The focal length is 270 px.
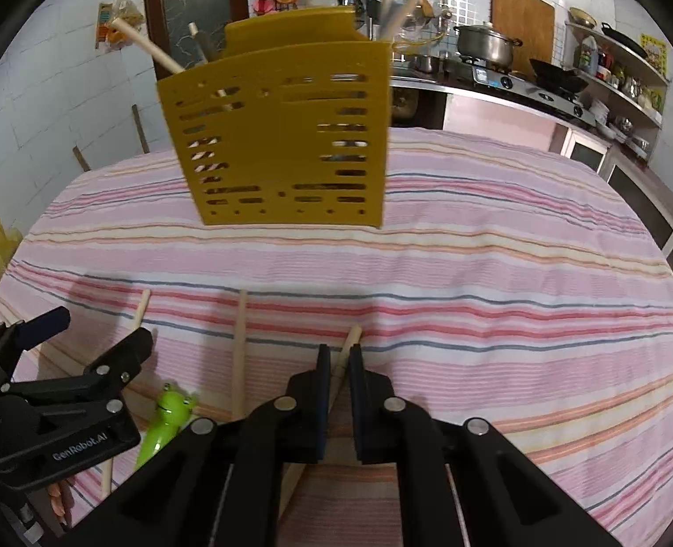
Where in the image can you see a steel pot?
(487, 45)

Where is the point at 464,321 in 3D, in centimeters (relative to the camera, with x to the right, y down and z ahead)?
(7.1, 2.6, 13.7)

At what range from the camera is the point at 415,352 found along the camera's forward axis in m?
0.129

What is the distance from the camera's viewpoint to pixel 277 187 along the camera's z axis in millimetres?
182

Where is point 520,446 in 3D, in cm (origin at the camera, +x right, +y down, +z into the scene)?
(9.0, 8.3, 8.9)

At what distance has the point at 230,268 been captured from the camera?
0.173 metres

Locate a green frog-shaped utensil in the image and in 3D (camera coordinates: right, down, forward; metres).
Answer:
(170, 411), at (-0.080, 0.065, 0.100)

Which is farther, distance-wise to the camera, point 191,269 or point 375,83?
point 191,269

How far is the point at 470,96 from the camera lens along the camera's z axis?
2.301 ft

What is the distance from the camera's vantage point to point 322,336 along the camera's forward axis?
13.8 centimetres

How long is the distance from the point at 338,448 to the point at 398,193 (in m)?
0.195

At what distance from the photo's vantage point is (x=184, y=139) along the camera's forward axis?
0.505ft

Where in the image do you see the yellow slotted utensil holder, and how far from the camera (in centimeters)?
[284, 146], 15.8 centimeters

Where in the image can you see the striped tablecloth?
(514, 256)

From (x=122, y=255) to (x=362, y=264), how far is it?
213mm

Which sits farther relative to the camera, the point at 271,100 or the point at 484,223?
the point at 484,223

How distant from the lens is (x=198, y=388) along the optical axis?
0.119m

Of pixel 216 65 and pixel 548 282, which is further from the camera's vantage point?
pixel 548 282

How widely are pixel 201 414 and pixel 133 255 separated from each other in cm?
16.2

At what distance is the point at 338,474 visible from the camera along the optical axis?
93 mm

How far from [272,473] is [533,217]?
26.3cm
